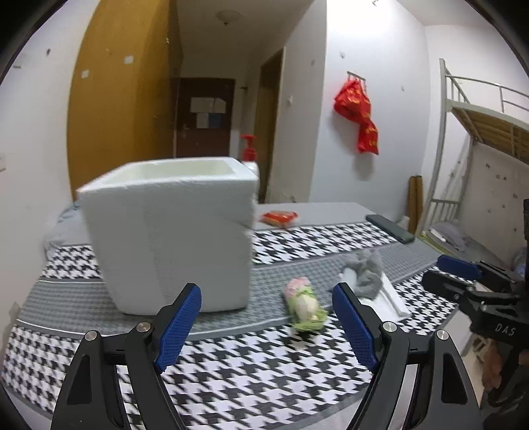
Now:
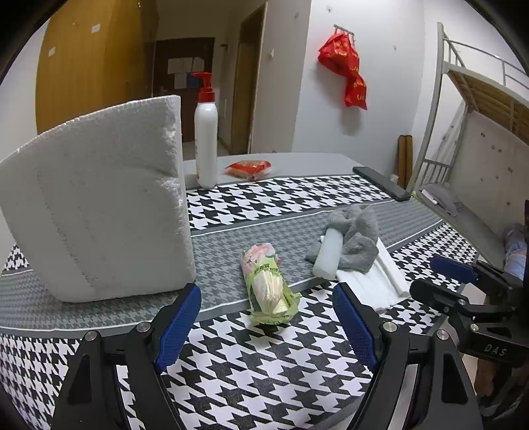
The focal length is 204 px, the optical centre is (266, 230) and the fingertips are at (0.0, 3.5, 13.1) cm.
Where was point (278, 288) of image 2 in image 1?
[315, 305]
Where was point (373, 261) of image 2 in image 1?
[378, 290]
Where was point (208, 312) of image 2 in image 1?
[260, 325]
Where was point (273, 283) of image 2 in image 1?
[311, 303]
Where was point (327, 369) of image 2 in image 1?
[346, 363]
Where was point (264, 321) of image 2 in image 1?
[304, 327]
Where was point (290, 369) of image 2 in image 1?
[321, 363]
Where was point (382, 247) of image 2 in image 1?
[386, 280]
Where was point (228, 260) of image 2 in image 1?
[271, 290]
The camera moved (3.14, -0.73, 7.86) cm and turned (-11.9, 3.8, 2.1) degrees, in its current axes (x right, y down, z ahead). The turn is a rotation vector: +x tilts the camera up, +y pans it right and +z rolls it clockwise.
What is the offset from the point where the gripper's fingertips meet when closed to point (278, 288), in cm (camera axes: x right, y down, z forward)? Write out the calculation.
Same point in image 1: (315, 305)
Lens distortion: too large to triangulate
Depth by eye ~ 14.4 cm
Right of the camera = (x - centre x) * depth / focal length = (278 - 266) * 14.4 / 204 = 0.8 cm
Down from the camera = (y - centre y) * depth / focal length = (288 - 230) * 14.4 / 204 = 4.1 cm
From the fingertips = (right, down, depth) - fingertips = (0.8, 4.1, 14.4) - (0.0, 3.5, 13.1) = (0.8, 0.6, 1.3) cm
Between the fingers? maybe
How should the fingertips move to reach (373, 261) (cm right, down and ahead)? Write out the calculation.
Same point in image 1: (378, 290)
Lens distortion: too large to triangulate
Depth by eye ~ 20.3 cm
Right of the camera ~ 11.9 cm
Down from the camera ~ 3.4 cm
From the fingertips = (right, down, depth) - fingertips = (11.9, 3.4, 20.3) - (0.0, 3.5, 13.1) = (11.9, -0.1, 7.2) cm
Between the fingers? no
